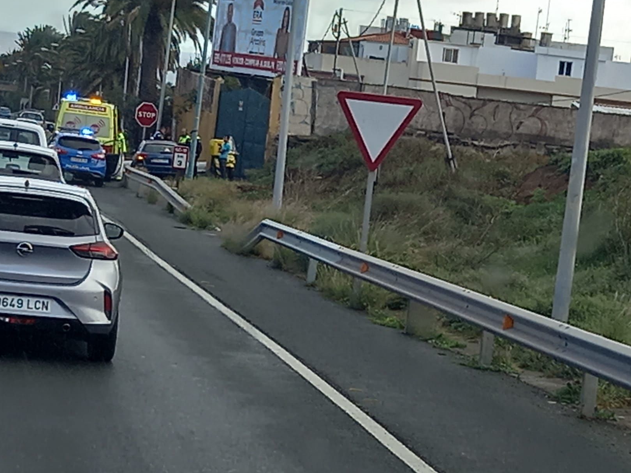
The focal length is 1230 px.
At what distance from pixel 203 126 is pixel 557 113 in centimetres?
1811

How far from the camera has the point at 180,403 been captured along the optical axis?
8656 mm

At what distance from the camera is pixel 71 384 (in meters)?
9.00

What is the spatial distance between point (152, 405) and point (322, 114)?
3539 centimetres

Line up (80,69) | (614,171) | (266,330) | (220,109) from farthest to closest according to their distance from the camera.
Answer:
(80,69), (220,109), (614,171), (266,330)

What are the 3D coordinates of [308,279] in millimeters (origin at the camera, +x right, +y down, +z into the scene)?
(-98, 596, 17221)

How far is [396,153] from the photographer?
1500 inches

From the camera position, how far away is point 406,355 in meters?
11.8

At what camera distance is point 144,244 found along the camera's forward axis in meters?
21.0

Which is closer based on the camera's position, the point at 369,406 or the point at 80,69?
the point at 369,406

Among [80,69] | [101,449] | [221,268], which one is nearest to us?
[101,449]

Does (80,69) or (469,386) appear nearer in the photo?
(469,386)

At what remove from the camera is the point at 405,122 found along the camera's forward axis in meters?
14.9

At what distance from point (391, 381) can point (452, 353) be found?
208 centimetres

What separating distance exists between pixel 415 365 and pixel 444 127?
24427mm

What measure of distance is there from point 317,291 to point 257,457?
9.34 metres

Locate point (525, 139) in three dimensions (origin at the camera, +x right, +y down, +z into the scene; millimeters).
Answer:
(6814, -3161, 39931)

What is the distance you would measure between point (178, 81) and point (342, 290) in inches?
2175

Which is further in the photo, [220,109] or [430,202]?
[220,109]

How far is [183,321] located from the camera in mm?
12692

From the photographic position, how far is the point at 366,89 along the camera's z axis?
142 feet

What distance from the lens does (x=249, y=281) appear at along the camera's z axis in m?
17.0

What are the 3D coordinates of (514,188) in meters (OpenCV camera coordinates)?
(5.50, -1.34, 34.15)
